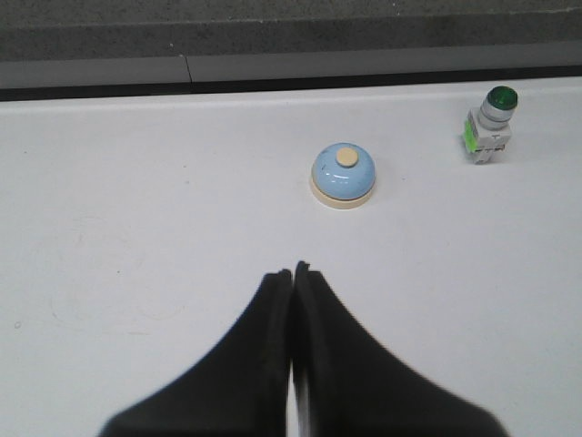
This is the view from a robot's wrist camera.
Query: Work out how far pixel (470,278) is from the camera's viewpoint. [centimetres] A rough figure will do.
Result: approximately 39 cm
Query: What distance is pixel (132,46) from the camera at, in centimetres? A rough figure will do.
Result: approximately 43 cm
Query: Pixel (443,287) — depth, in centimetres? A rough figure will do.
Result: approximately 38 cm
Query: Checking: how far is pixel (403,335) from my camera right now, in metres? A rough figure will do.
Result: approximately 0.36 m
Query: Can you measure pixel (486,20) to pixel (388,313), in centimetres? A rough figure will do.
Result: approximately 29 cm
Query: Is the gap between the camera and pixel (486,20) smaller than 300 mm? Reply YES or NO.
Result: NO
